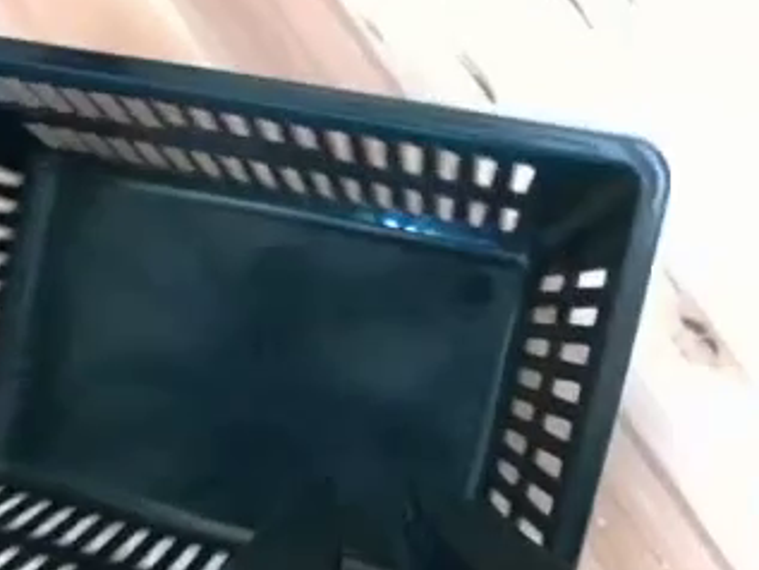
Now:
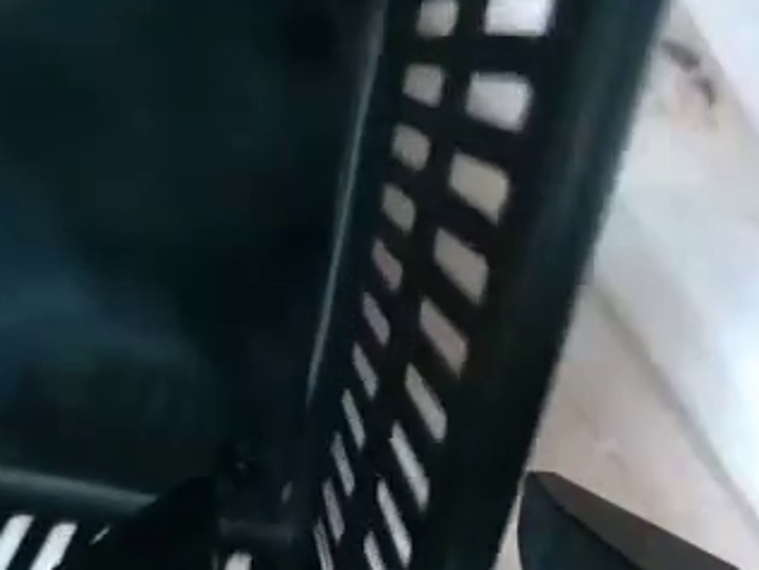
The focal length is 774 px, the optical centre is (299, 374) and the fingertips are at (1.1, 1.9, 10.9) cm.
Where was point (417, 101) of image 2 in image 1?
[540, 325]
